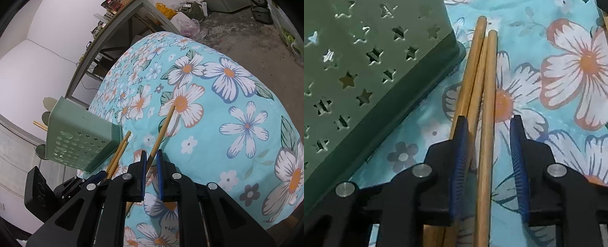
<question>Checking: how far is the spot at (547,8) from my camera right now?</question>
<answer>16.5 centimetres.</answer>
<question>Checking: how far is the spot at (414,22) from my camera right now?</question>
<answer>12.7 centimetres.</answer>
<question>Checking: how far is the spot at (387,17) from my camera right now?</question>
<answer>11.2 centimetres.</answer>
<question>Checking: how far is the spot at (416,202) from my camera right now?</question>
<answer>7.3 centimetres.</answer>
<question>Checking: how far is the spot at (582,201) from my camera right now?</question>
<answer>6.5 centimetres.</answer>
